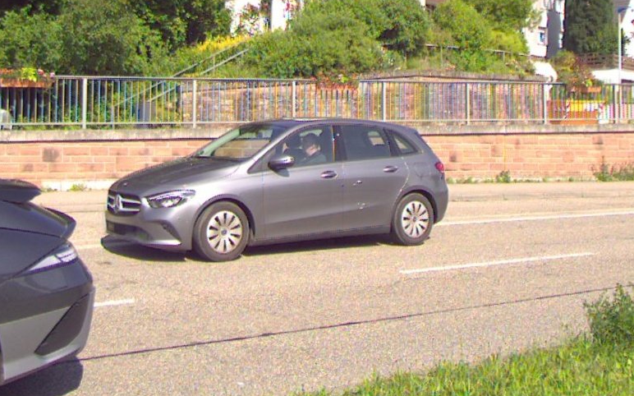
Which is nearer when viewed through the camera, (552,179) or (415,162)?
(415,162)

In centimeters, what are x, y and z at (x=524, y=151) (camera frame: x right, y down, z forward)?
(501, -112, 2035)

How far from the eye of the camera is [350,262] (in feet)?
27.9

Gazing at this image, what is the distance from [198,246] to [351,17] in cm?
1782

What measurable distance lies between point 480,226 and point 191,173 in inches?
189

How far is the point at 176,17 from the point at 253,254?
2219 cm

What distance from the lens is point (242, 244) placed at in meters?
9.06

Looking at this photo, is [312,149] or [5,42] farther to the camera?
[5,42]

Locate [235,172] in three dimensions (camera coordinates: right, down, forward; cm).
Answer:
(-92, -27, 895)

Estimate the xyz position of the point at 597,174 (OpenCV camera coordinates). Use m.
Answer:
(6.83, -0.59, 20.71)

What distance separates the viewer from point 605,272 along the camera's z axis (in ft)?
28.0

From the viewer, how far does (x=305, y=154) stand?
10129 millimetres

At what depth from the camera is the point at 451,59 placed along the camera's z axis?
29.2 metres

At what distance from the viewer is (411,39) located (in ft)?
92.9

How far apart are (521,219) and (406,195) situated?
3.09 m

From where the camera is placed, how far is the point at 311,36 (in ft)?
81.8

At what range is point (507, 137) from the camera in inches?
792

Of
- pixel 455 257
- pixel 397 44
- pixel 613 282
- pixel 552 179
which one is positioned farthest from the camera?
pixel 397 44

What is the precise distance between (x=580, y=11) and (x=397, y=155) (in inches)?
2177

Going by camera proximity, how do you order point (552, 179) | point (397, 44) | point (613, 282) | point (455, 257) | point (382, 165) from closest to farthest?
point (613, 282) → point (455, 257) → point (382, 165) → point (552, 179) → point (397, 44)

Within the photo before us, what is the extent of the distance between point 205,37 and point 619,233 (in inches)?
806

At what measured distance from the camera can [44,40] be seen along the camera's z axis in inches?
919

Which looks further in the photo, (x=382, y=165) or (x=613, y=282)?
(x=382, y=165)
